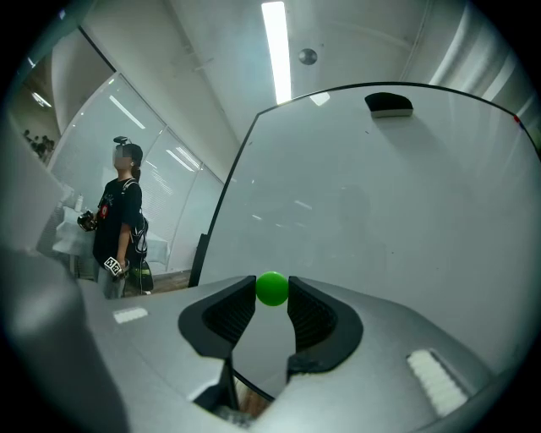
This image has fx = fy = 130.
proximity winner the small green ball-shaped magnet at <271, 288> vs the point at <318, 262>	small green ball-shaped magnet at <271, 288>
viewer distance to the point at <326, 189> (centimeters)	23
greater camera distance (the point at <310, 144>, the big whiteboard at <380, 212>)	point at <310, 144>
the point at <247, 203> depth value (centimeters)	34
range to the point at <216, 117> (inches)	92
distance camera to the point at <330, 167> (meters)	0.24
